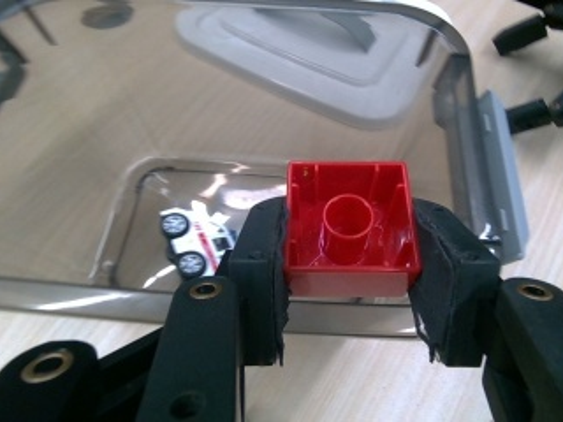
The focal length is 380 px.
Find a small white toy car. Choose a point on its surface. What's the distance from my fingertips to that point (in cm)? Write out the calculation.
Where the fingertips would meet: at (347, 236), depth ~ 11.4 cm
Small white toy car: at (197, 232), depth ~ 23.0 cm
Ahead = object depth - fingertip depth = 23.0 - 11.4 = 11.6 cm
Right of the fingertips ~ -8.0 cm
Down from the fingertips ~ 0.6 cm
Total distance = sqrt(ahead**2 + right**2 + down**2) = sqrt(11.6**2 + (-8.0)**2 + 0.6**2) = 14.1 cm
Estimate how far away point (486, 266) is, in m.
0.07
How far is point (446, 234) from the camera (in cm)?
8.5
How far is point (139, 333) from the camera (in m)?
0.24
